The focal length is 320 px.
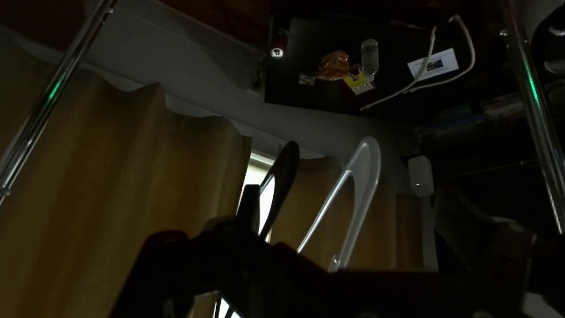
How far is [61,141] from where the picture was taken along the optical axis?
112.8cm

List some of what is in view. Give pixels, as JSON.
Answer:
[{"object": "dark hanger", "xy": [287, 172]}, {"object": "white hanger", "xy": [365, 177]}]

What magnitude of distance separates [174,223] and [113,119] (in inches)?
18.72

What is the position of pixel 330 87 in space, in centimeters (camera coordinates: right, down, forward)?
(21.6, -34.8, 154.3)

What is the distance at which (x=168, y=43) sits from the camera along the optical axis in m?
1.65

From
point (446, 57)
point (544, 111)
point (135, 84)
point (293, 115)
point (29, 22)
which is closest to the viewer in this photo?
point (544, 111)

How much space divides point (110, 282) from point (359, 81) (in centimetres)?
126.4

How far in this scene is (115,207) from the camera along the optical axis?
43.37 inches

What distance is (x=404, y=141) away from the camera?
2.06 m

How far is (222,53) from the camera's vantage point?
1.82 meters

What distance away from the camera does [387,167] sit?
1.92 m

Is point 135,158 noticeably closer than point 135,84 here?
Yes

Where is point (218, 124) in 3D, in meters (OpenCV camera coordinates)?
(-0.287, -0.156, 1.400)

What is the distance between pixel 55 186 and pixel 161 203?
344mm

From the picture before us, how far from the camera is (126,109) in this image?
1.28 metres

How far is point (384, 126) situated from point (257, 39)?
0.99 meters

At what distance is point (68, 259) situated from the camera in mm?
1034

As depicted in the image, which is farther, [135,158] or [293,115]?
[293,115]
